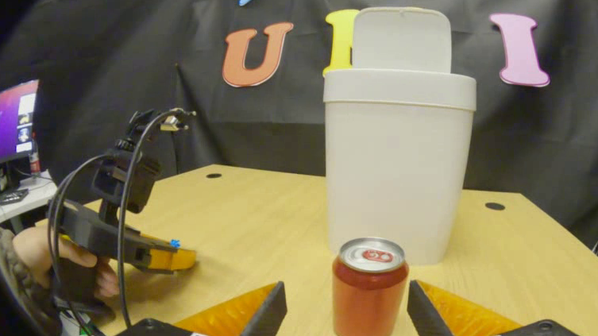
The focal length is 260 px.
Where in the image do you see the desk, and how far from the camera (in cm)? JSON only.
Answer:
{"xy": [253, 223], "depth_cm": 49.6}

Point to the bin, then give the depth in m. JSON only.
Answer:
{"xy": [399, 168], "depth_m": 0.297}

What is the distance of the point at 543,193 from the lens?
19.52 inches

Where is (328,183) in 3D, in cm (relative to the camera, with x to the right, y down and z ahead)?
(4.0, 2.5, 34.8)

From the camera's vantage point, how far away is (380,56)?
426 mm

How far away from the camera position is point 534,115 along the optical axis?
47.9cm

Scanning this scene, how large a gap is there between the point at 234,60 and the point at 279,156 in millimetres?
492

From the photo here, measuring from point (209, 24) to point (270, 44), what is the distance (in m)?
0.387

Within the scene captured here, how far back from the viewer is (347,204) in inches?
13.23

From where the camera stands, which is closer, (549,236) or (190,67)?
(549,236)

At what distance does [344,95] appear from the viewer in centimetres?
30.3

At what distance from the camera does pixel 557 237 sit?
280 mm

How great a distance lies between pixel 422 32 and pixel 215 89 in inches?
32.82

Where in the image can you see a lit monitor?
(7, 133)

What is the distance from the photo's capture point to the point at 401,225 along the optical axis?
0.313 meters

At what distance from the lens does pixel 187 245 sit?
40.1cm

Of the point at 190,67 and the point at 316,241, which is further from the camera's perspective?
the point at 190,67

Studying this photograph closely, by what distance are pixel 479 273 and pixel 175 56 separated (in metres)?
1.344

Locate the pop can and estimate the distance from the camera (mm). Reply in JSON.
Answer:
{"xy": [369, 290], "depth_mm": 166}

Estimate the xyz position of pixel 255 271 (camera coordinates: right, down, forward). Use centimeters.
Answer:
(-6.8, 16.4, 33.2)

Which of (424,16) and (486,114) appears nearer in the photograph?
(424,16)
